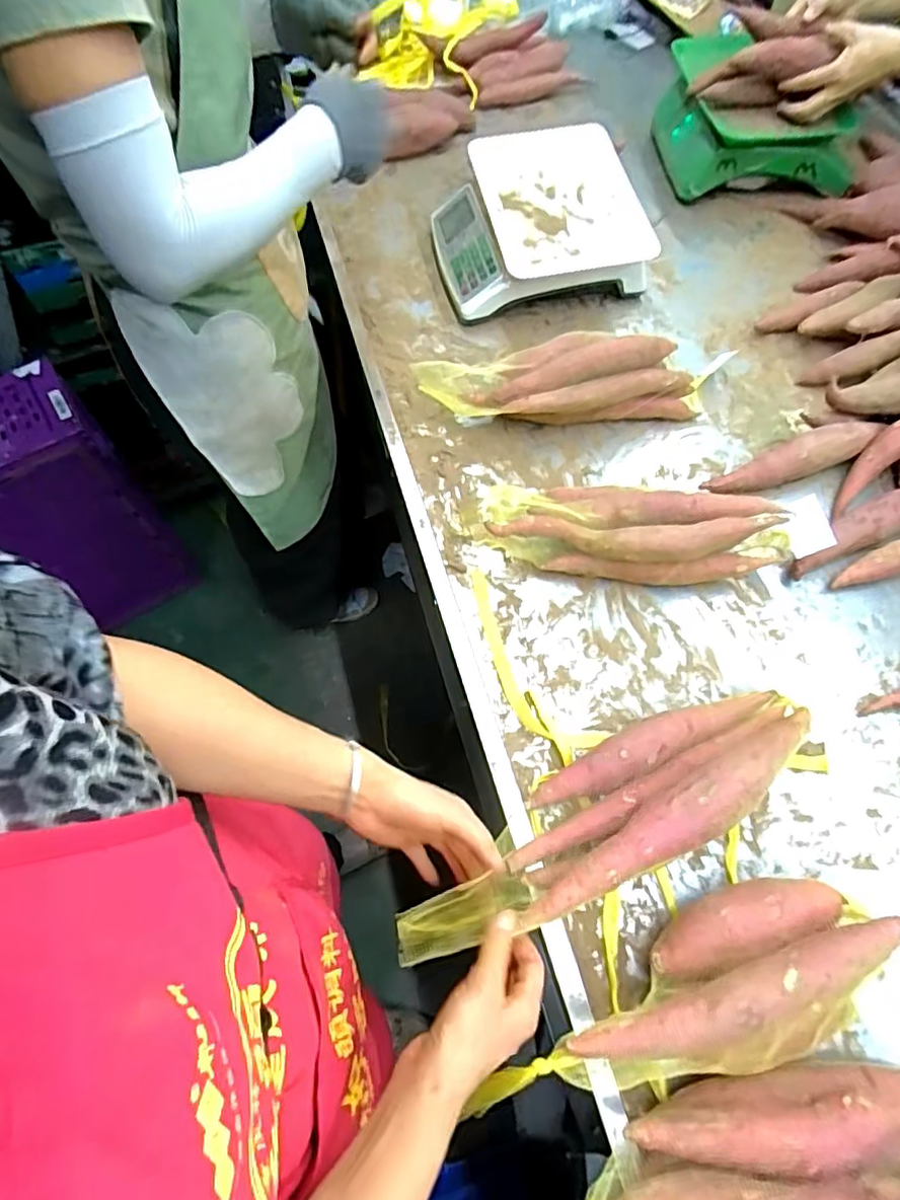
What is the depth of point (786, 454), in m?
0.684
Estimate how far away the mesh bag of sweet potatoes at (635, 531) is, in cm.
65.5
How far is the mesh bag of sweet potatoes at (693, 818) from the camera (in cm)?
52.2
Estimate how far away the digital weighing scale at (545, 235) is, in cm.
85.6
